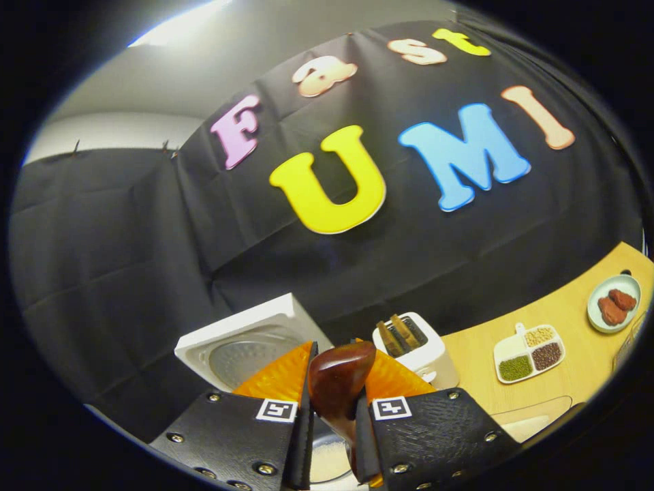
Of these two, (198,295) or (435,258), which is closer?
(435,258)

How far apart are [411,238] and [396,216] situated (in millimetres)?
84

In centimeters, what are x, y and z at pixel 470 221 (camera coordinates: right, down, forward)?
(41.0, -8.1, 52.9)

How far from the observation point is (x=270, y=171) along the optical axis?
0.721 m

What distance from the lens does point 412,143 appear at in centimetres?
53.9

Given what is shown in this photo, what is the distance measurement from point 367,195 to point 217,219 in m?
0.610

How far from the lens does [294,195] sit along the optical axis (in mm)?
690

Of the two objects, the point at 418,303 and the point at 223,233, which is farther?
the point at 223,233

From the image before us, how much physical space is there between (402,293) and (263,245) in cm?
51.9

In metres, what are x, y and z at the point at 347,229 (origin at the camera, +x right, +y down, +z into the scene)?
(0.063, -0.055, 0.657)

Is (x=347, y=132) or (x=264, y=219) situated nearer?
(x=347, y=132)

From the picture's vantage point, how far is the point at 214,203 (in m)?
0.825

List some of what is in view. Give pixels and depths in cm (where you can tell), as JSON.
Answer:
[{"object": "spoon", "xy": [337, 384], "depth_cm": 6.4}, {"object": "cooker lid", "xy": [242, 344]}, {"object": "holder", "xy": [415, 344]}, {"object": "wooden table", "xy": [575, 368]}]

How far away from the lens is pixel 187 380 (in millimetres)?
674

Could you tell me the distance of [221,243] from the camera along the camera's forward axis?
0.835 metres

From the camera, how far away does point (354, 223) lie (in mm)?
645

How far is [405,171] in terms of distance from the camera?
570 mm

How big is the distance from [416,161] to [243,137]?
65.6cm
